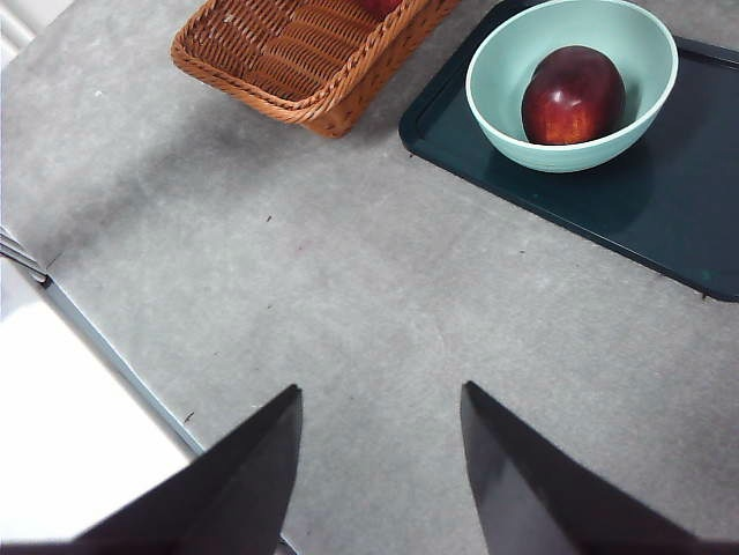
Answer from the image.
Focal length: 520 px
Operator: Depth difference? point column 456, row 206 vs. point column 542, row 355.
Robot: Around 61 millimeters, I think.
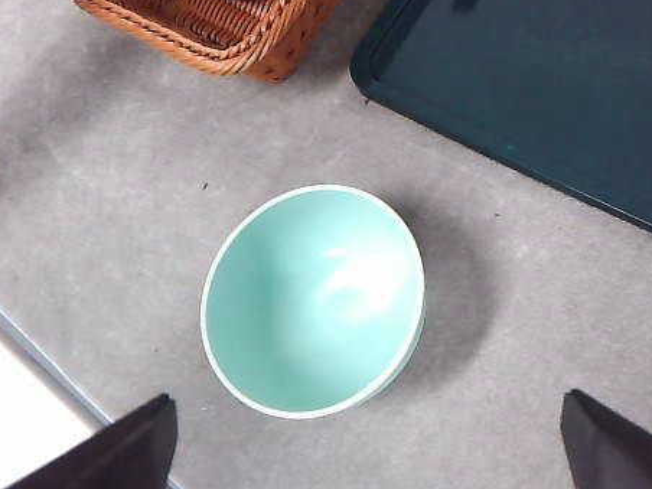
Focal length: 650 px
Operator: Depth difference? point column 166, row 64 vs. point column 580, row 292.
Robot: Around 174 millimeters, I think.
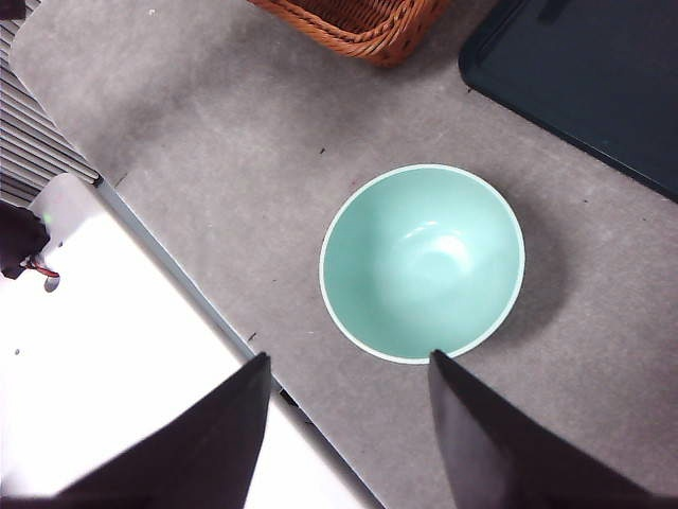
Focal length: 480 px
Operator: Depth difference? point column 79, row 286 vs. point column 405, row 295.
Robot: Around 116 millimeters, I think.
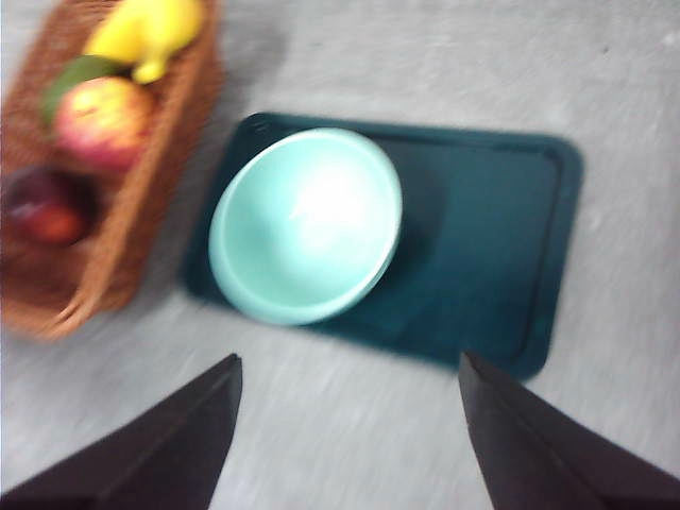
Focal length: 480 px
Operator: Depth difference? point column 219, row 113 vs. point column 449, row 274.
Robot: Around 111 millimeters, I think.
